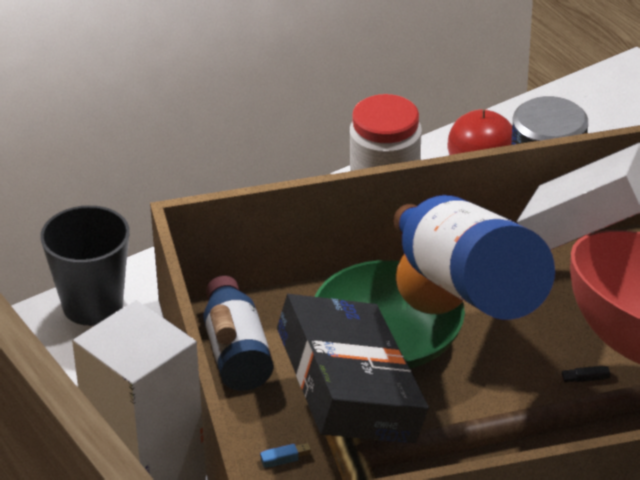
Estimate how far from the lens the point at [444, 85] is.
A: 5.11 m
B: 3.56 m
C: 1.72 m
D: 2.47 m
D
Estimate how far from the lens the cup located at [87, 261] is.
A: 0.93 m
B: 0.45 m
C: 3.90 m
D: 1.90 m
D
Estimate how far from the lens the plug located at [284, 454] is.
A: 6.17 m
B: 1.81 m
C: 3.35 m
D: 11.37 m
B
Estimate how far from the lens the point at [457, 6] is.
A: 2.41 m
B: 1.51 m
A
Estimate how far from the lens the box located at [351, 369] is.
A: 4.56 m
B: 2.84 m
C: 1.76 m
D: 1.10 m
C
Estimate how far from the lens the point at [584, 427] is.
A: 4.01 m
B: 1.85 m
B
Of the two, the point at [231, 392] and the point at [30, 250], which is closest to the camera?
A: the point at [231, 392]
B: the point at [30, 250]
A
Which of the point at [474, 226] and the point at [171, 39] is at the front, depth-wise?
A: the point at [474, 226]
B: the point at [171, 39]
A
